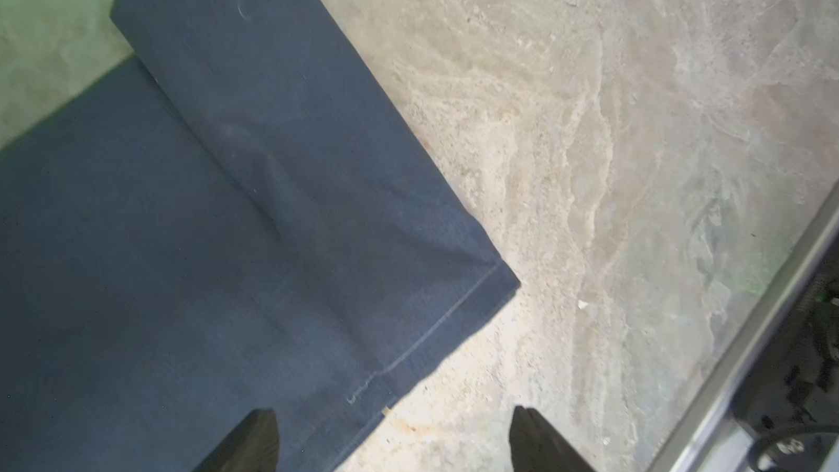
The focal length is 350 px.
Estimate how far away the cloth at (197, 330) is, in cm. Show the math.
Actual size: about 22.2 cm
Edge pixels: (12, 143), (334, 467)
Size in pixels = sqrt((334 - 12)^2 + (467 - 143)^2) = 457 px
Distance = focal length * actual size / size in pixels = 350 * 22.2 / 457 = 17.0 cm
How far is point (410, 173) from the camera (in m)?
0.203
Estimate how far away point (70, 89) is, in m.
0.175
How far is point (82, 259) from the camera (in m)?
0.172
